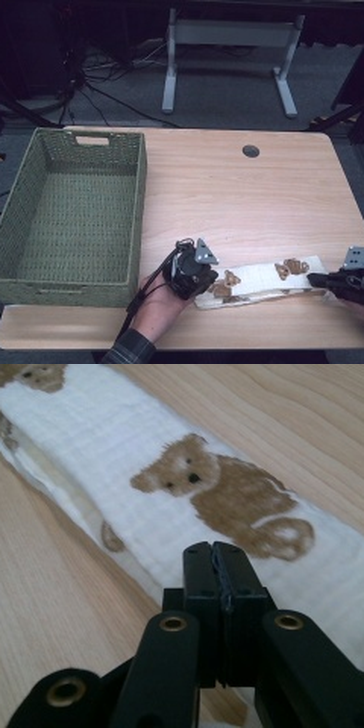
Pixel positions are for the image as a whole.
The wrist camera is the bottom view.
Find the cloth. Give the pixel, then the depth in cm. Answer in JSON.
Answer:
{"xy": [113, 447], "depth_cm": 16.7}

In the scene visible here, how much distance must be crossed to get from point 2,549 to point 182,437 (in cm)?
10.3

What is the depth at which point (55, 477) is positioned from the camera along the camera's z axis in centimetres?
16.7

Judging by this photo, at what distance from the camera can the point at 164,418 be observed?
0.574 ft

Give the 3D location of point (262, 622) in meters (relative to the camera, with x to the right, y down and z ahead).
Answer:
(0.017, 0.016, 0.069)

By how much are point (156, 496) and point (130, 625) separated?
0.056 metres

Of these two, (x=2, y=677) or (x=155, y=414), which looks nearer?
(x=2, y=677)

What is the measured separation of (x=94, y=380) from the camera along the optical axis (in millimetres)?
193

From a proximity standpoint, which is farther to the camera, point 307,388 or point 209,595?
point 307,388

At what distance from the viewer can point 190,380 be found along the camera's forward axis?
0.201 meters

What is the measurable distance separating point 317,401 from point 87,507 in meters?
0.139

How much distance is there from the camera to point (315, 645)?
61 mm

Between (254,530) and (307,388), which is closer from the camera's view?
(254,530)

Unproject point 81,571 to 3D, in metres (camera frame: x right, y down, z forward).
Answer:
(-0.044, 0.011, 0.145)

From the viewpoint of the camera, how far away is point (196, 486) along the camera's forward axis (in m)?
0.147

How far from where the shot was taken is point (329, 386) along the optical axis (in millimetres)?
188

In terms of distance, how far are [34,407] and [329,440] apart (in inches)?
6.40

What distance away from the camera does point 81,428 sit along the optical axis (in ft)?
0.575
